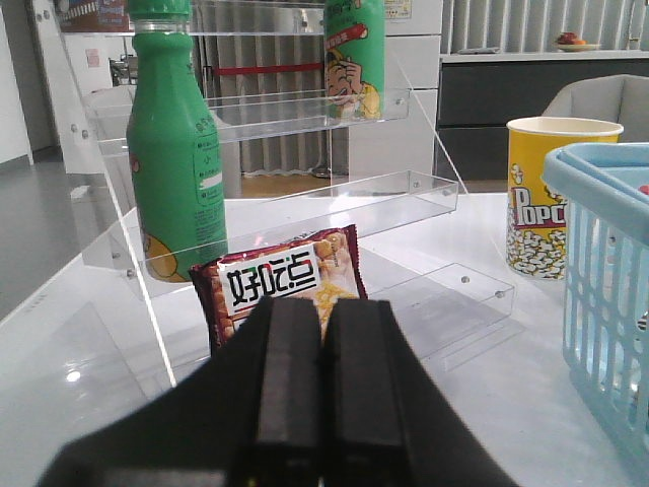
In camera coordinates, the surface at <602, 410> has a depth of 36.2 cm.
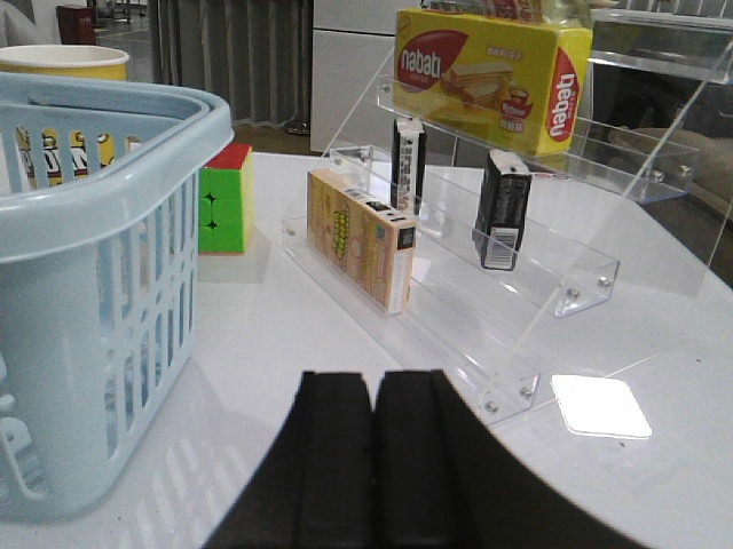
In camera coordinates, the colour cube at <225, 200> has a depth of 54.0 cm.
